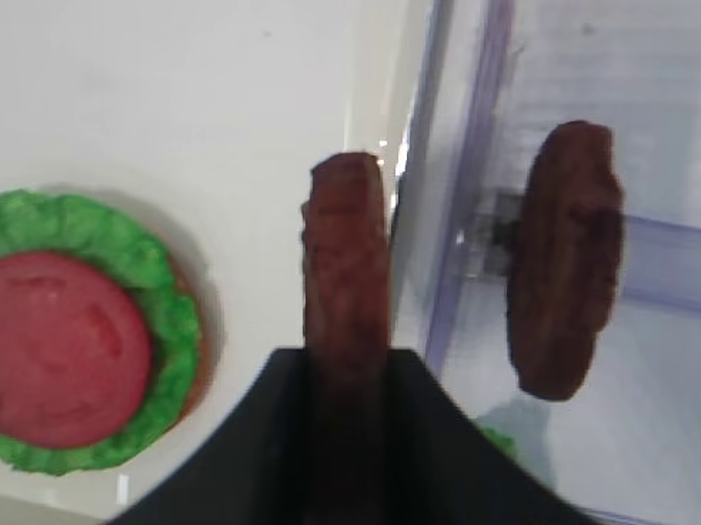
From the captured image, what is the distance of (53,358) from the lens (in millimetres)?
274

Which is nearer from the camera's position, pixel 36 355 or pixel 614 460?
pixel 36 355

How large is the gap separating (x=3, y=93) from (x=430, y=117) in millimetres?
174

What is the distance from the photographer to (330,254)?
0.112 metres

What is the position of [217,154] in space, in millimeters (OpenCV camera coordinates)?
(-54, -44, 283)

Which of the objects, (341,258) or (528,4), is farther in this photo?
(528,4)

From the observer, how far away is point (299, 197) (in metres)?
0.284

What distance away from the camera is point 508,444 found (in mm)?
261

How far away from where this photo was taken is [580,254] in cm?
18.7

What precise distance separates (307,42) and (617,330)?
6.67 inches

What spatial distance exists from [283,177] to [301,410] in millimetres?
190

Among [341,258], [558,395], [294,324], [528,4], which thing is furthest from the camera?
[294,324]

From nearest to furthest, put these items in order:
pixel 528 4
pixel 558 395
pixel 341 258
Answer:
pixel 341 258
pixel 558 395
pixel 528 4

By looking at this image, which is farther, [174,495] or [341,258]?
[341,258]

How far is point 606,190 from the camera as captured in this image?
18.9 centimetres

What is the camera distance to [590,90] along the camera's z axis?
0.269 metres

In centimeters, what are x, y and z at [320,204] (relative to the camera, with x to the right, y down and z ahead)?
(-0.5, -1.0, 11.9)

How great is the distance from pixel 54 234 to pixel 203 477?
222 mm

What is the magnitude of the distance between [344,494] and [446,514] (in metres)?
0.044

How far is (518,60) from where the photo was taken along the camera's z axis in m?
0.269

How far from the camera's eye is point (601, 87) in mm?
268

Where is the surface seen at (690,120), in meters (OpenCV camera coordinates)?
(0.130, -0.054, 0.268)

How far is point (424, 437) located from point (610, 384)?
0.226 metres
